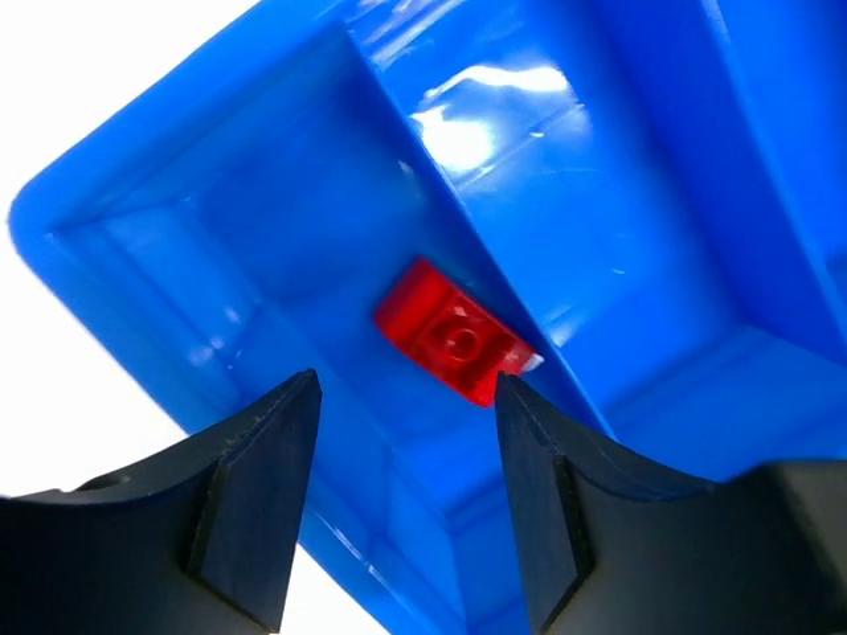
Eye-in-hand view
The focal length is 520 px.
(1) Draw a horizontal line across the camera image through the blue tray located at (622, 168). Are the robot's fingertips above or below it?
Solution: below
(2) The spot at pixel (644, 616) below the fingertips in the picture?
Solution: yes
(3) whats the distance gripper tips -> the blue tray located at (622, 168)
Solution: 4.9 inches
